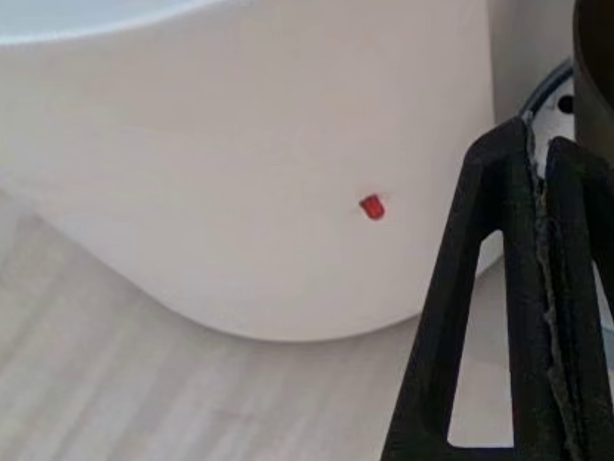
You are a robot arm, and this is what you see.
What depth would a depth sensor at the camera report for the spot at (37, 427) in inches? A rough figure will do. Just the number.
16
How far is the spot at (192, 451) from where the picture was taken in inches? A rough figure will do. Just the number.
15
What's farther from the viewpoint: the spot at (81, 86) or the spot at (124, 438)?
spot at (124, 438)
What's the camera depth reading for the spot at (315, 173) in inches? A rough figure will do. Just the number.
9
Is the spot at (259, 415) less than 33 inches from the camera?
yes
